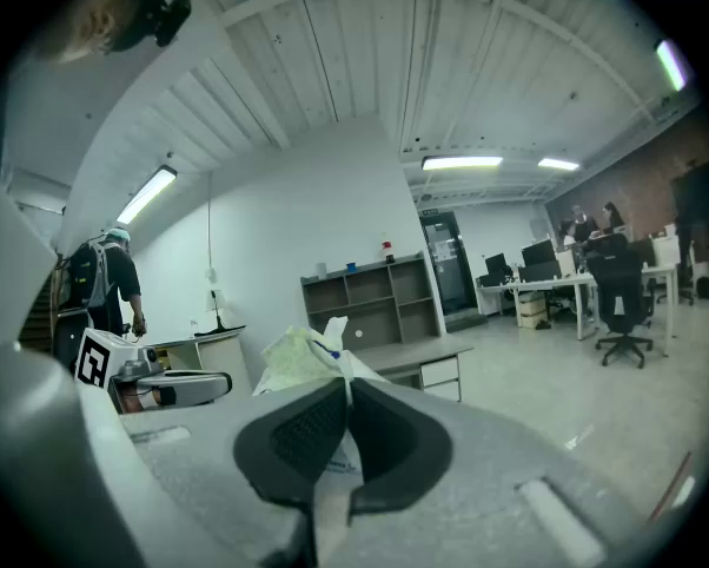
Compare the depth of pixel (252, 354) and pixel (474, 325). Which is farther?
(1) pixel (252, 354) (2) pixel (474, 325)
2
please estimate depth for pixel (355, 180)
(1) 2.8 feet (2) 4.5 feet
2
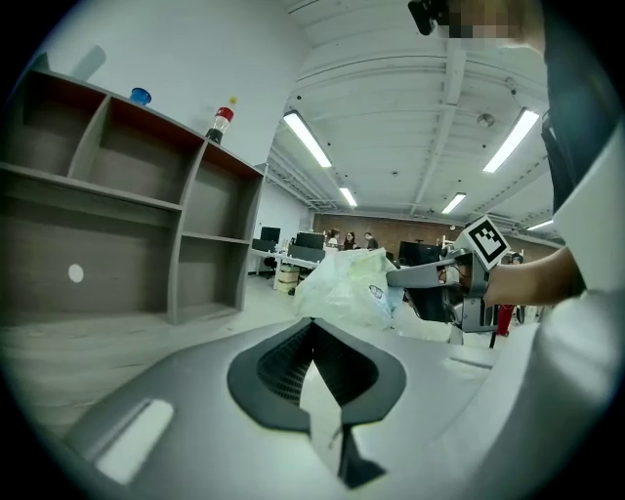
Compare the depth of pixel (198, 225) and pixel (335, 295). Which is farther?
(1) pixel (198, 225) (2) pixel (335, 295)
1
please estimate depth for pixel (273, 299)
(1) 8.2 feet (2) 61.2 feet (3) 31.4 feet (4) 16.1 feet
1
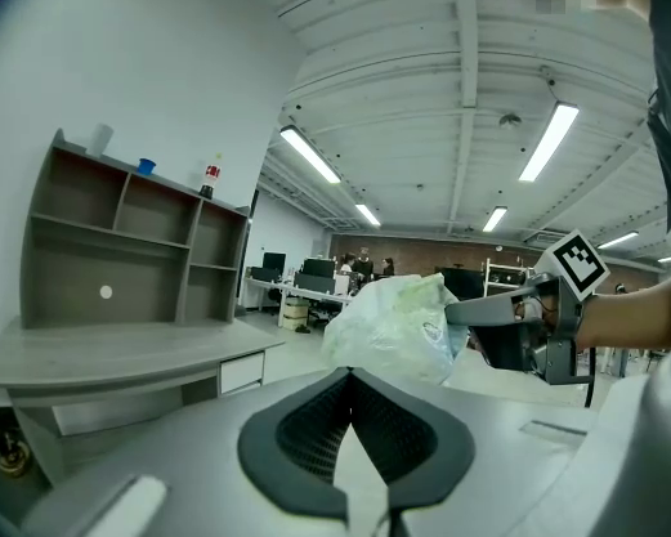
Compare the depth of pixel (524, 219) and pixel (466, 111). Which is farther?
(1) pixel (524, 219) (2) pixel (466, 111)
1
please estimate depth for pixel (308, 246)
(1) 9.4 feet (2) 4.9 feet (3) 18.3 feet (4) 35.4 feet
3
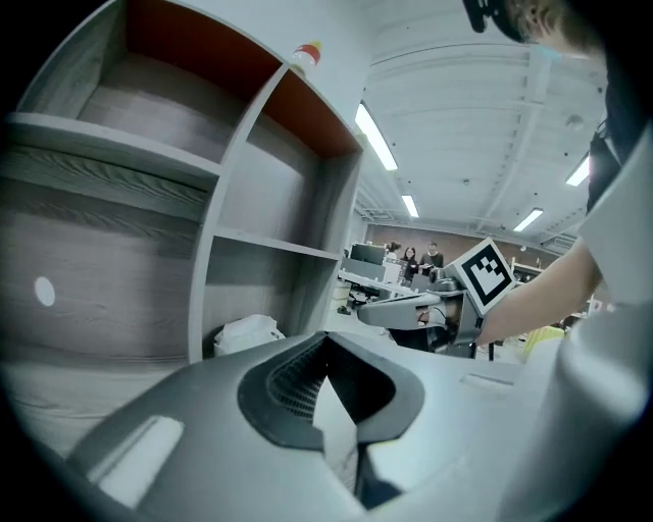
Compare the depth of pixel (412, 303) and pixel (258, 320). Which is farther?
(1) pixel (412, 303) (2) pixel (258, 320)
2
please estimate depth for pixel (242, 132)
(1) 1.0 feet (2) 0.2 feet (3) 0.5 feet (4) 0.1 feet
3
